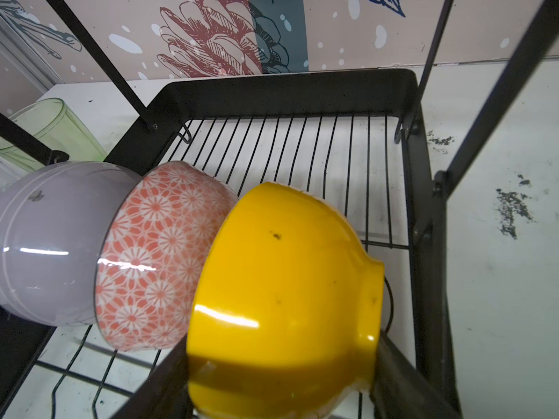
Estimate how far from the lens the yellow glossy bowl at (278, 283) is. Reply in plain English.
Somewhere near 7.9 centimeters.
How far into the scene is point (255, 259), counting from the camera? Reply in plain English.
8.2 centimeters or so.
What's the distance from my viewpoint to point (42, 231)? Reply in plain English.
Point (42, 231) sits about 13.4 centimeters away.
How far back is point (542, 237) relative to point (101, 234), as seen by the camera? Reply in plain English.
Just about 4.0 centimeters.
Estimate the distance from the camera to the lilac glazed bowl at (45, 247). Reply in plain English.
Close to 13.3 centimeters.
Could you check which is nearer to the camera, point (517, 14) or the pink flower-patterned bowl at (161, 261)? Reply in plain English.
Closer: the pink flower-patterned bowl at (161, 261)
